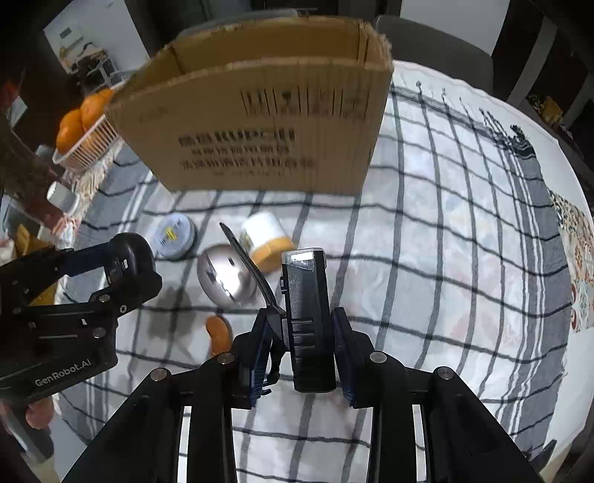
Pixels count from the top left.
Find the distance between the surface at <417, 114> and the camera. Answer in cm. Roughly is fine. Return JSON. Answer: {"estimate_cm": 28}
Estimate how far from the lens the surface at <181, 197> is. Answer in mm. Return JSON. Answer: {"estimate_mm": 248}
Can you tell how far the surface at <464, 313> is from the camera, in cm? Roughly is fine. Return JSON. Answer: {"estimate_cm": 19}
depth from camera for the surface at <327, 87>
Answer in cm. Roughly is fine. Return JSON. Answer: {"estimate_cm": 11}
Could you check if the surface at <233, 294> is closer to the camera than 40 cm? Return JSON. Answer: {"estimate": true}
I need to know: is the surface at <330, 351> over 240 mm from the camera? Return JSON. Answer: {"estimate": false}
